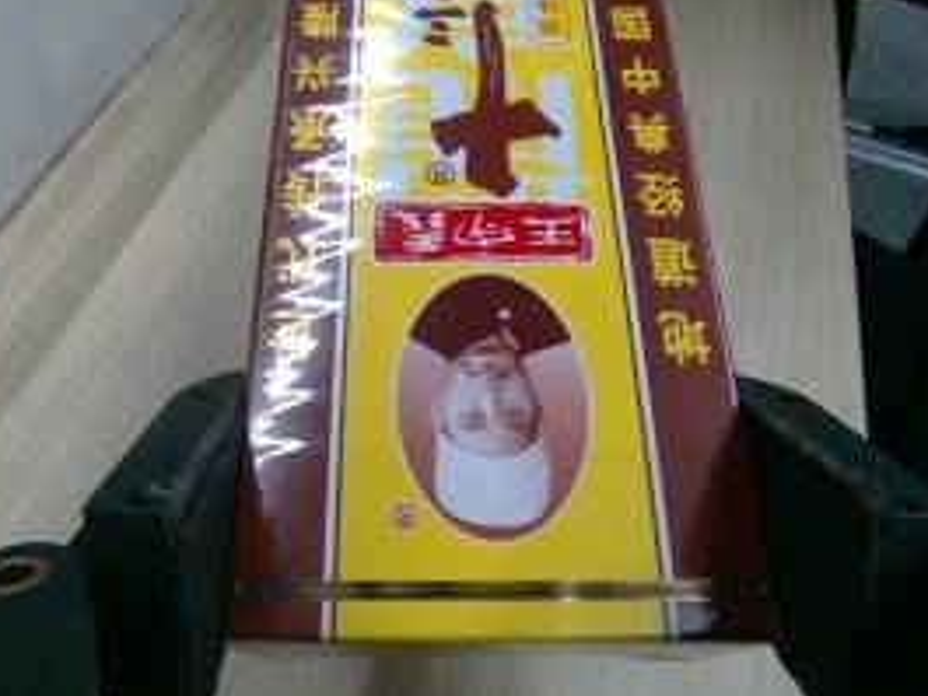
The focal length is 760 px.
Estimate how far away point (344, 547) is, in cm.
7.4
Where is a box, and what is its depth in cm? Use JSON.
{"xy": [495, 491], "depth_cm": 7.6}
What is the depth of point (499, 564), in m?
0.074
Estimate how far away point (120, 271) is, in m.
0.194
